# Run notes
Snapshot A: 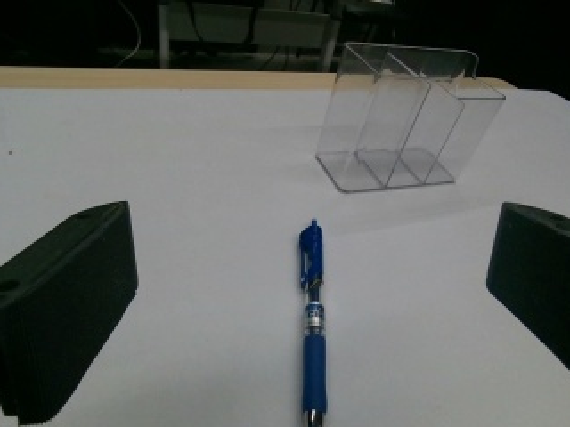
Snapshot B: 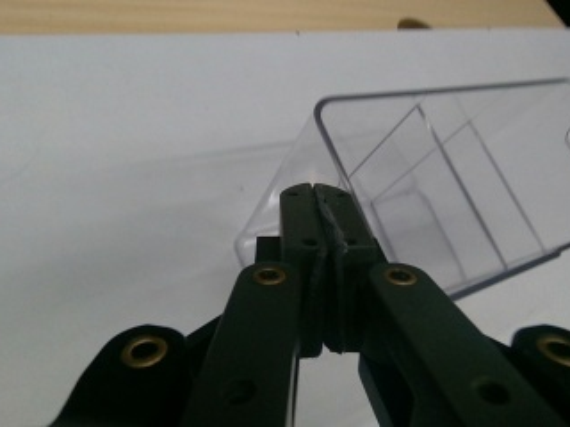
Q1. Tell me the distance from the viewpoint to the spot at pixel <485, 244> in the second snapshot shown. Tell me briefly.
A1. Somewhere near 24.0 centimetres.

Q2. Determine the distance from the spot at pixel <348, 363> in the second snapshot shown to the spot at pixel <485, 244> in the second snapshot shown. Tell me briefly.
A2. About 12.4 centimetres.

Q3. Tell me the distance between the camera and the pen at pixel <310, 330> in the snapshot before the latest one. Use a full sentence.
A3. The pen at pixel <310, 330> in the snapshot before the latest one sits about 20.2 centimetres away.

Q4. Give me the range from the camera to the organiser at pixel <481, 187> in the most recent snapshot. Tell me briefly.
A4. I'd say 26.1 centimetres.

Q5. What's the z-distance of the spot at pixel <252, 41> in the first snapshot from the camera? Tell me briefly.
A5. It's 149.9 centimetres away.

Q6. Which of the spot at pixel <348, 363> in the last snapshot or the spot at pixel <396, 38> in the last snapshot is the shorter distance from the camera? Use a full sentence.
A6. Pretty sure it's the spot at pixel <348, 363> in the last snapshot.

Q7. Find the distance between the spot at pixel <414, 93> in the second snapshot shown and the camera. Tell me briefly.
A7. About 26.6 centimetres.

